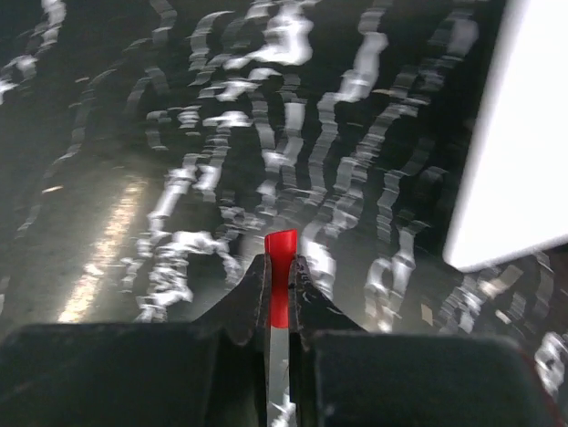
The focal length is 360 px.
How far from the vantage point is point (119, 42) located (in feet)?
0.662

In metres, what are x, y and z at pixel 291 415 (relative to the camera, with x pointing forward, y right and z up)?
(0.231, 0.005, -0.133)

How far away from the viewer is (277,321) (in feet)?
0.484

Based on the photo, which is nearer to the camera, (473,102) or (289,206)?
(289,206)

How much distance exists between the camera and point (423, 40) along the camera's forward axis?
247mm

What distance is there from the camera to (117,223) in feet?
0.670

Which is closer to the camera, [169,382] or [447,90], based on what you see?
[169,382]

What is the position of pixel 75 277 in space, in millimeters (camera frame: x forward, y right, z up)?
(200, -119, -37)

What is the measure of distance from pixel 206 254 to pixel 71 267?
0.247ft

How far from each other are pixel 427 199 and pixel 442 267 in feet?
0.168

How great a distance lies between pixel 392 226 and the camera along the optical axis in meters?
0.245

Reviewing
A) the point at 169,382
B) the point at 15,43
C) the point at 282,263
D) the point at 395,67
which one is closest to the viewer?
the point at 169,382

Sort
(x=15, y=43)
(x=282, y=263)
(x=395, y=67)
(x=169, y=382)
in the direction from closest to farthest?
1. (x=169, y=382)
2. (x=282, y=263)
3. (x=15, y=43)
4. (x=395, y=67)

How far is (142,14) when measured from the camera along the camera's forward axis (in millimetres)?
204

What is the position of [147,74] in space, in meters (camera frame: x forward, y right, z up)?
(0.206, -0.079, 0.081)

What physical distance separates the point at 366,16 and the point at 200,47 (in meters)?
0.113

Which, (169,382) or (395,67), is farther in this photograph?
(395,67)

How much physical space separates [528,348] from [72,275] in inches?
8.68

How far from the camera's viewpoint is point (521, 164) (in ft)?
0.616

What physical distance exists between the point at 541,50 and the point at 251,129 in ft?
0.487

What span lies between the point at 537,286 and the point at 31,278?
350 millimetres

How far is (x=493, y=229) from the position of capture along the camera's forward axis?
8.41 inches

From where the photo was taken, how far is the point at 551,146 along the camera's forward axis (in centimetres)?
18.7
